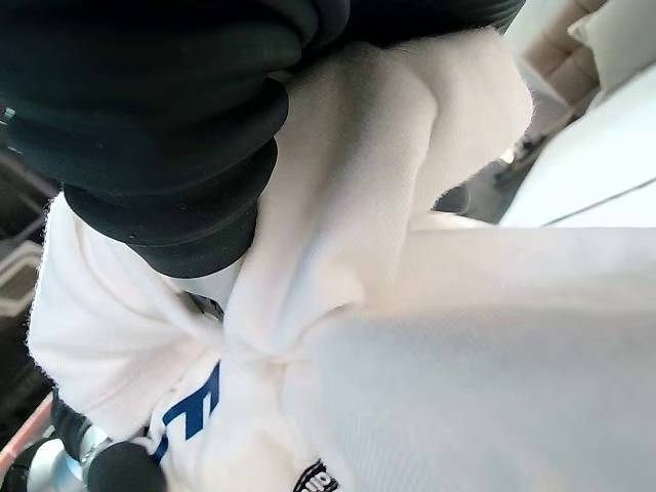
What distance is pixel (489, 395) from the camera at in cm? The depth is 9.8 centimetres.
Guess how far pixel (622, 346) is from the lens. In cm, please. 7.3 centimetres from the camera.
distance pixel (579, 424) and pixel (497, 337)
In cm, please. Somewhere around 2.9 centimetres.
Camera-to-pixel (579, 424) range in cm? 8.8 centimetres.
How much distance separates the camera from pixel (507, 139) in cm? Maybe 9.9 centimetres.
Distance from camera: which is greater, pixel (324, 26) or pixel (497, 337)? Pixel (497, 337) is more distant.
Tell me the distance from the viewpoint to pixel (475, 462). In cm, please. The camera is 10.5 centimetres from pixel (475, 462).
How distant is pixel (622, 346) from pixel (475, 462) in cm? roughly 5.8 centimetres
